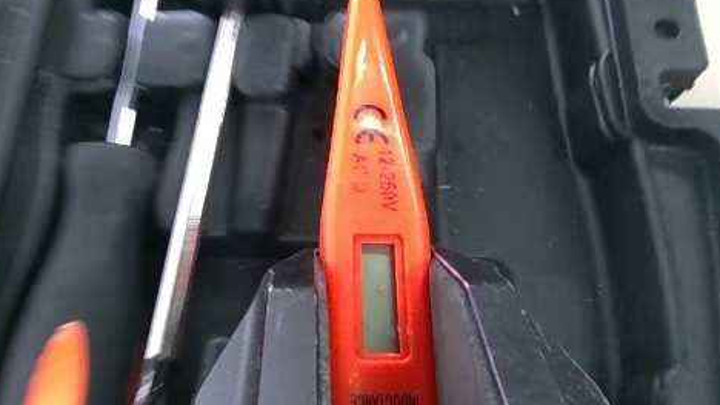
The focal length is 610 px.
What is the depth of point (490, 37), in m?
0.144
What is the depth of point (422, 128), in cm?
11.7
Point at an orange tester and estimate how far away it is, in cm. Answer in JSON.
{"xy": [374, 250], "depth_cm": 9.1}
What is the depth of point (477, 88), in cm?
14.0
